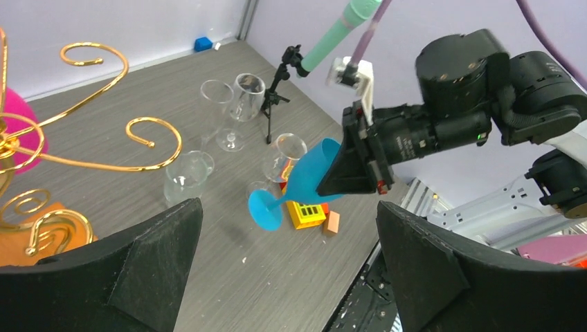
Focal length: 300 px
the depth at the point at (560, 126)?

Looks like 274 millimetres.

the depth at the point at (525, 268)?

Looks like 62 millimetres.

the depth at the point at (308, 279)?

Looks like 590 millimetres.

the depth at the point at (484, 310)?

Looks like 65 millimetres.

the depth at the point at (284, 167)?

Looks like 551 millimetres.

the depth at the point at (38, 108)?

Looks like 574 millimetres.

